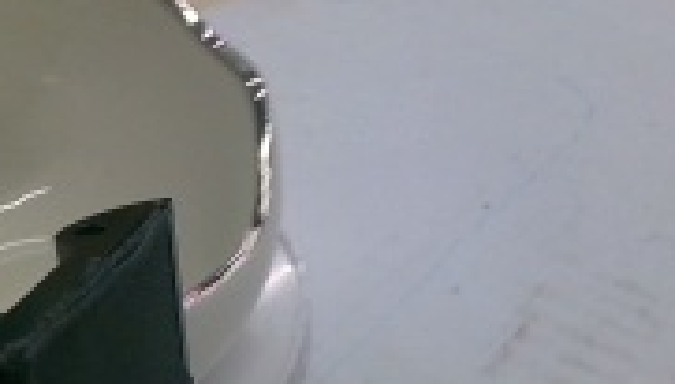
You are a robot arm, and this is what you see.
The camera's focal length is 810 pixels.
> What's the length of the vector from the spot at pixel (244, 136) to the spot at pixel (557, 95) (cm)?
22.1 cm
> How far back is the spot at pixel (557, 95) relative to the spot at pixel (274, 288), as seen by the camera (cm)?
12.7 cm
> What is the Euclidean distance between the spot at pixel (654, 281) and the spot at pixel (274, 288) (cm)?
13.9 cm
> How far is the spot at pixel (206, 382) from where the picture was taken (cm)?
23.2 cm
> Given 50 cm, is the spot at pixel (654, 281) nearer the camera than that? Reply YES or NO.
YES
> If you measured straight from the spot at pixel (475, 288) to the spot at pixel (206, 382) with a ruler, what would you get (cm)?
10.2 cm
